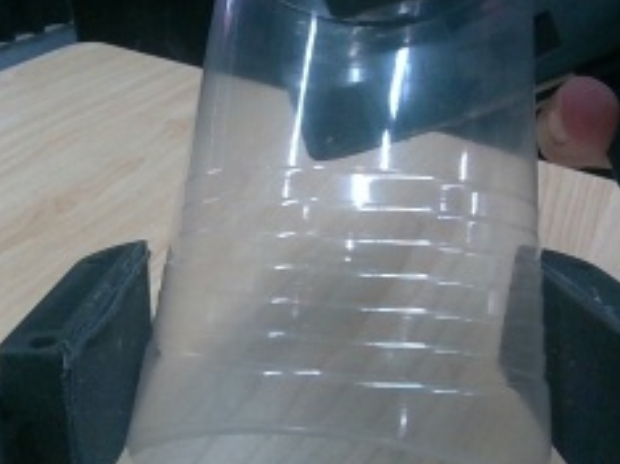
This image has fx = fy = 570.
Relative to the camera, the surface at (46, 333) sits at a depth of 69 millimetres.
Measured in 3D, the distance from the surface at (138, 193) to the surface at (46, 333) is 250 millimetres.
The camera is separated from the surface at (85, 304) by 76 millimetres.
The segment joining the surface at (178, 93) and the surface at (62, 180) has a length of 128 millimetres.
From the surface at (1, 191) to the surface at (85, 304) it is 272 millimetres.
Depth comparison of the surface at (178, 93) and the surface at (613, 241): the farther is the surface at (178, 93).
